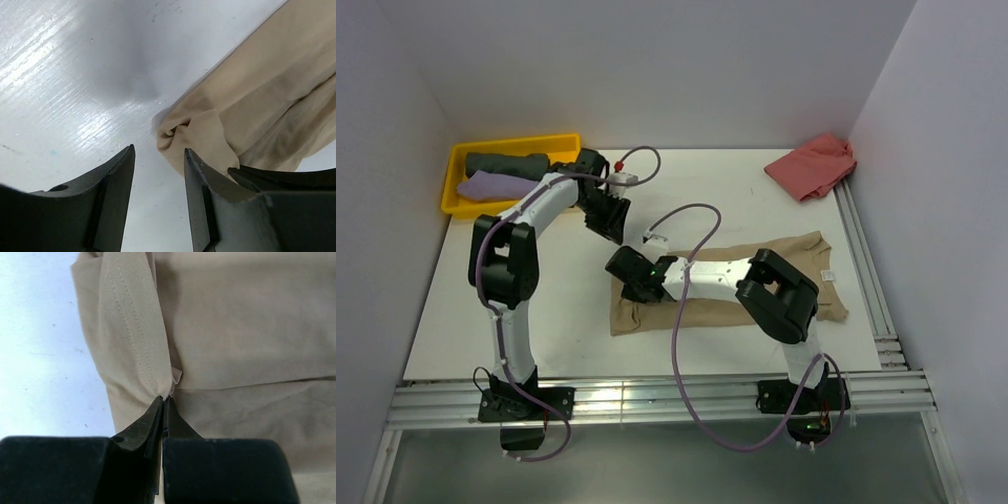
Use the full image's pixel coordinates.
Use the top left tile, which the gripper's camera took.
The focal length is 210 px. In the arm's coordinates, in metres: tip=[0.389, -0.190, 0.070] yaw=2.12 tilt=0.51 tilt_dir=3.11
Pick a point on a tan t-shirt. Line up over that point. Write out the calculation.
Tan t-shirt: at (262, 89)
Going straight down, the gripper lands at: (143, 119)
Gap right in the picture ≈ 0.130 m
Gap up in the picture ≈ 0.023 m
Picture right, in the arm's axes = (cos(yaw), sin(yaw)) = (cos(2.12), sin(2.12)) = (-0.522, 0.853)
Picture up, in the arm's axes = (-sin(yaw), cos(yaw)) = (-0.853, -0.522)
Move = gap right × picture right + gap up × picture up = 0.130 × (-0.522, 0.853) + 0.023 × (-0.853, -0.522) = (-0.087, 0.099) m
New position = tip + move = (0.389, -0.190) + (-0.087, 0.099) = (0.302, -0.091) m
Distance to move = √((-0.087)² + 0.099²) = 0.132 m
Already lined up (within 0.02 m)? 0.132 ≥ 0.02, so no
